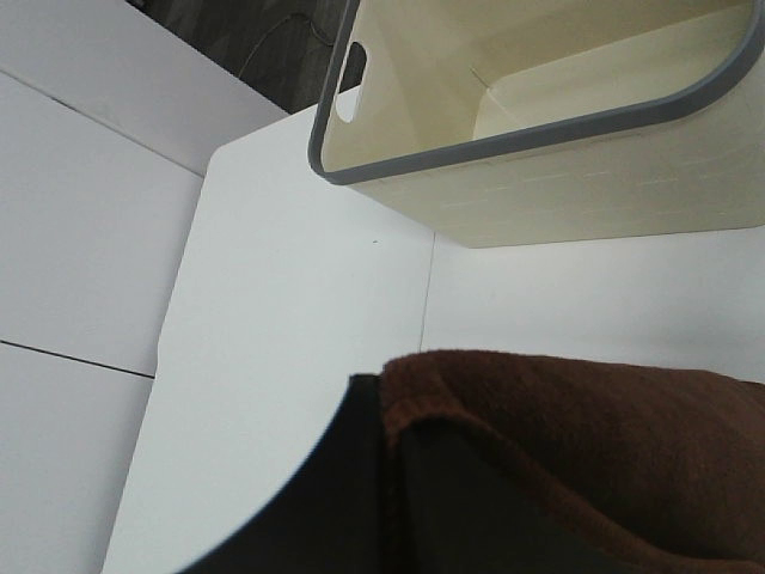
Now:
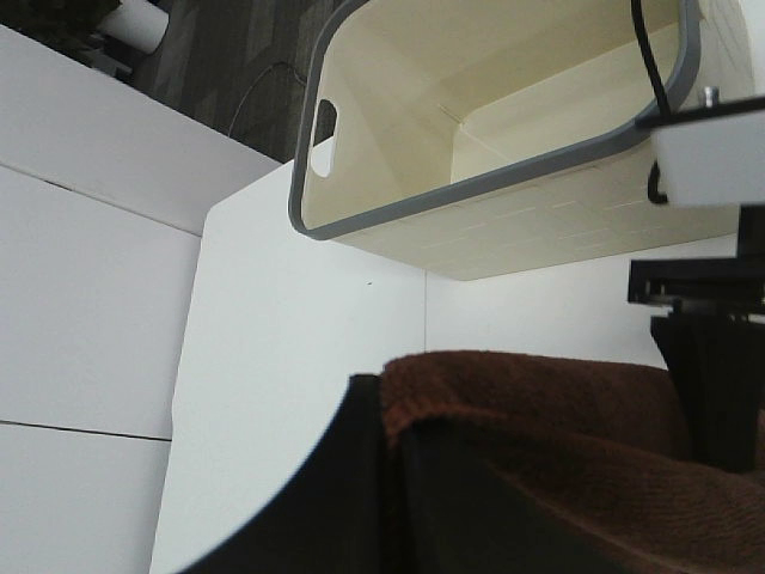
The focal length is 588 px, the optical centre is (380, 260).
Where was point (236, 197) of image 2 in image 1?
[244, 141]
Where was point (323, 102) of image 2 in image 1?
[354, 44]
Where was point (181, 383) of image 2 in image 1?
[169, 320]
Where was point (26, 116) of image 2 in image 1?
[38, 28]
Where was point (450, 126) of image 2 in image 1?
[477, 89]
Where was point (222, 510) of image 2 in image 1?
[200, 448]
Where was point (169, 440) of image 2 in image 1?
[151, 377]
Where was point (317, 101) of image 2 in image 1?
[349, 42]
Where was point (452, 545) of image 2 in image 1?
on the gripper
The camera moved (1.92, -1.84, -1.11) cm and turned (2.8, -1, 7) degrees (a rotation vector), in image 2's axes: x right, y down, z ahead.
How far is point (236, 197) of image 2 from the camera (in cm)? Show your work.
Match in image 1: (244, 141)
Lens distortion: small
With the camera's turn undone = (244, 141) rotated by (-2.8, 1, -7) degrees = (244, 188)
Shift in y = 188 - 197 = -9 px, too small to triangulate
Estimated depth: about 113.9 cm
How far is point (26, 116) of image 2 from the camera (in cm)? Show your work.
Match in image 1: (38, 28)
Lens distortion: small
With the camera's turn undone = (38, 28) rotated by (-2.8, 1, -7) degrees = (34, 104)
Shift in y = 104 - 116 = -12 px
Pixels from centre = 104 - 260 = -156 px
Depth = (focal length * move down - pixels from centre * move ahead) / shift = (588 * (-1.84) - (-156) * (-1.11)) / (-12) = (-1081.92 - 173.16) / (-12) = -1255.08 / (-12) = 104.6 cm
